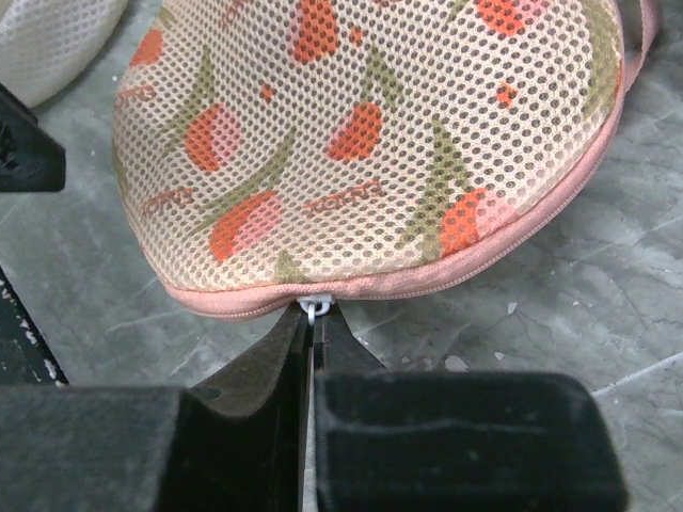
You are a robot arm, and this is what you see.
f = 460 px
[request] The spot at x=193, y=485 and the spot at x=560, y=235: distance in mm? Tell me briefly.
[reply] Around 161 millimeters.
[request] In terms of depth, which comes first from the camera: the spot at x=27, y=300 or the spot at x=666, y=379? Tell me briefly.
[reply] The spot at x=666, y=379, by the look of it.
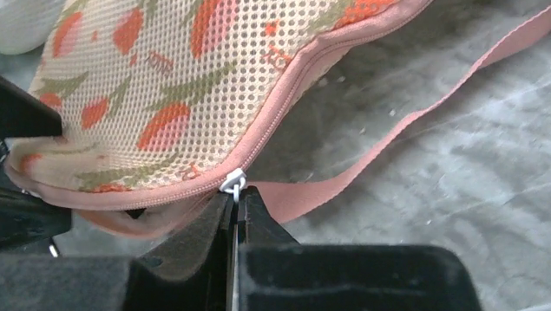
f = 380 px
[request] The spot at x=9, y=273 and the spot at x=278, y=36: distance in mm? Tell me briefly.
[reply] Around 119 millimeters.
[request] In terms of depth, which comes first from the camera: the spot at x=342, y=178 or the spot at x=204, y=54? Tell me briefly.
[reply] The spot at x=204, y=54, by the look of it.
